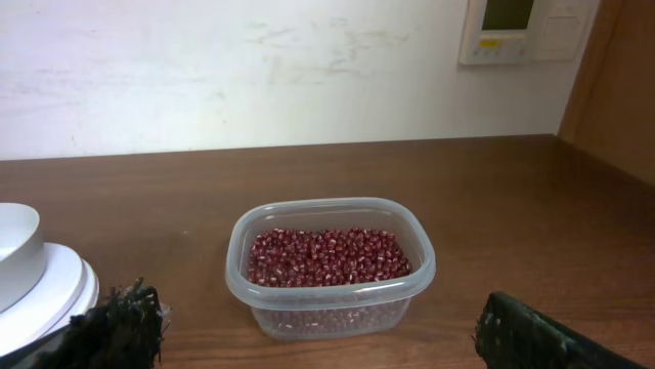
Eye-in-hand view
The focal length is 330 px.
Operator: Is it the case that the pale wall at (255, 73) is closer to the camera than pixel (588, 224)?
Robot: no
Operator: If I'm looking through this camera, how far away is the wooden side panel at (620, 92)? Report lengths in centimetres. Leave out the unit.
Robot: 56.1
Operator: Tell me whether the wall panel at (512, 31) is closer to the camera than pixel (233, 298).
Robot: no
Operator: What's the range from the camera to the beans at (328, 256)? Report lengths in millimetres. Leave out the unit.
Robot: 294
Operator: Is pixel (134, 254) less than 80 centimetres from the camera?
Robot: yes
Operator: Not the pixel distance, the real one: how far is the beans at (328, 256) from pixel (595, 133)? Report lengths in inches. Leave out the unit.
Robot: 23.9
